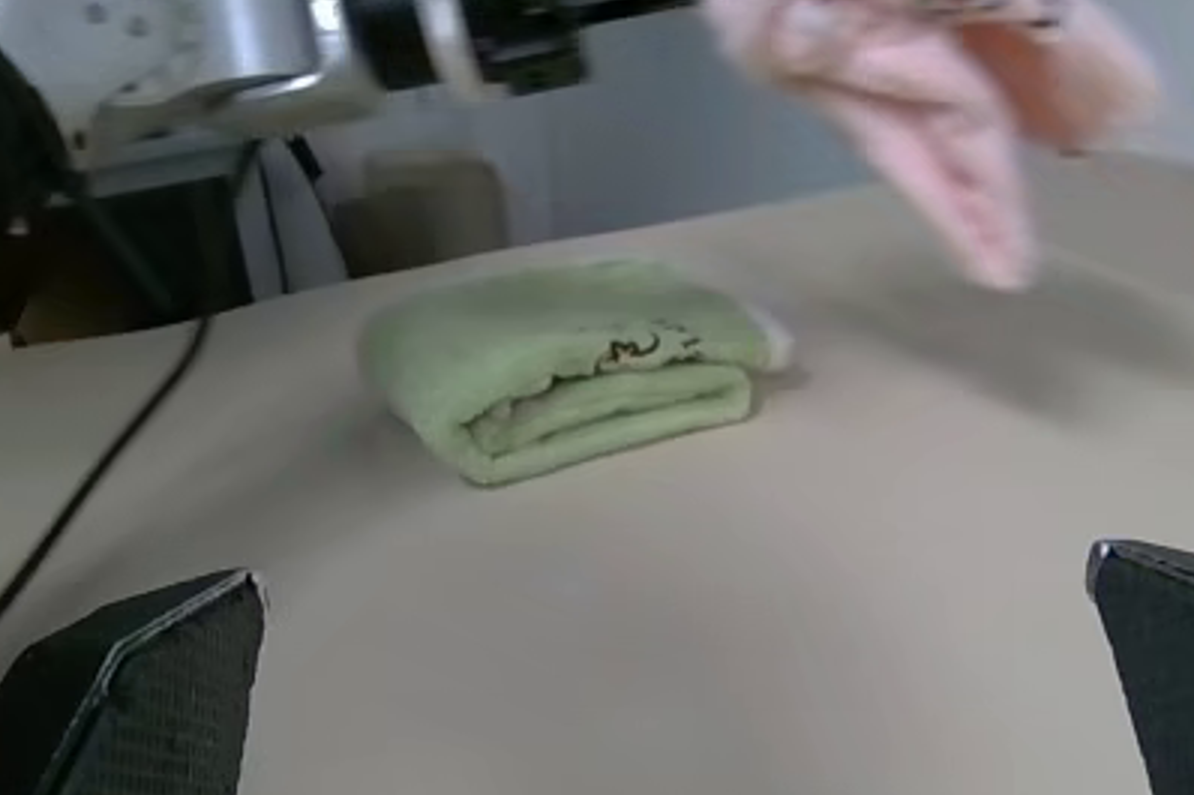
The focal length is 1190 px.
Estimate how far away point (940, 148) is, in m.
0.36
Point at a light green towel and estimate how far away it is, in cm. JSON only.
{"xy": [535, 370], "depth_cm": 45.2}
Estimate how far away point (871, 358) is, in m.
0.53
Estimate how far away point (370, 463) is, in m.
0.48
